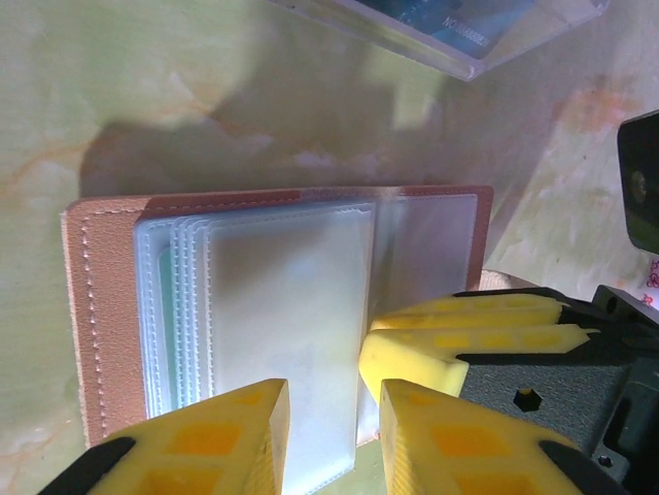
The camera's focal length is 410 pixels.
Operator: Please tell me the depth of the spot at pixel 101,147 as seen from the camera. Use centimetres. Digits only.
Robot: 8.5
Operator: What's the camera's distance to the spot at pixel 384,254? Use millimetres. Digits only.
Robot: 142
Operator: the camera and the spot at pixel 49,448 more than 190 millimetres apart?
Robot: No
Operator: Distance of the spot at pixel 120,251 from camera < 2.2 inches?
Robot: No
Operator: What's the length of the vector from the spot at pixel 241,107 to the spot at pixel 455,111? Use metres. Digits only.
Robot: 0.098
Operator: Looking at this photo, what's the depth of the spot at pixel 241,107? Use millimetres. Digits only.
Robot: 104
